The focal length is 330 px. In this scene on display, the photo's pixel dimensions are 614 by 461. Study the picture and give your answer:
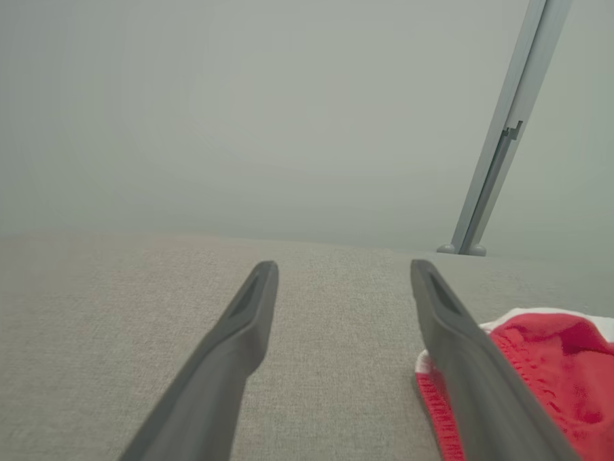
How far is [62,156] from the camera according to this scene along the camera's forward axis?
2.006ft

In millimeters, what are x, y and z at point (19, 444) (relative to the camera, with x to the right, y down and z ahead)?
(-137, 102, 164)

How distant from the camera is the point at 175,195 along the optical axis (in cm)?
64.2

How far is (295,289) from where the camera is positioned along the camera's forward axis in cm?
28.8

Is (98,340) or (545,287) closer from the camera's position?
(98,340)

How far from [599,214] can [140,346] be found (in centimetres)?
86.7

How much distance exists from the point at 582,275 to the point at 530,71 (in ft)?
1.266

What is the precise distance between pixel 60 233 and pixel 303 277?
0.855 ft

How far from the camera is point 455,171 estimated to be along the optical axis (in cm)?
61.5

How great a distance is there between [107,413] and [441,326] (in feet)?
0.612

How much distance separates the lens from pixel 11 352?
0.708ft

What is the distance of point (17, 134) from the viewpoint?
0.595 m

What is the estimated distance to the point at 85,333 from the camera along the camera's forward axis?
232 millimetres

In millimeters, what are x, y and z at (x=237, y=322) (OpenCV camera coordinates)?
(-16, 21, 79)

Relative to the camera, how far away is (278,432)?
0.171 m

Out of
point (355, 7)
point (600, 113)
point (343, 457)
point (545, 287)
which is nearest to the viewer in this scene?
point (343, 457)

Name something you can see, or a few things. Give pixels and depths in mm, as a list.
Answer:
- grey post [507, 124]: 584 mm

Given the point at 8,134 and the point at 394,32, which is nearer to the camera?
the point at 394,32
